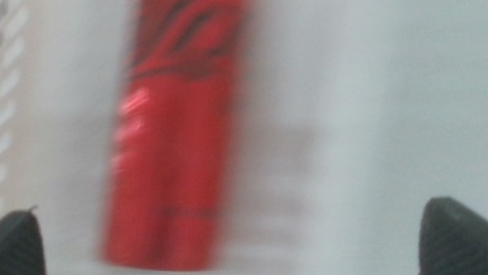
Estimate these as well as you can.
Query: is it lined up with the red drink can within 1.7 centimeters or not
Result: No.
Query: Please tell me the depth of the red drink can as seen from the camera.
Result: Approx. 25.4 centimeters.
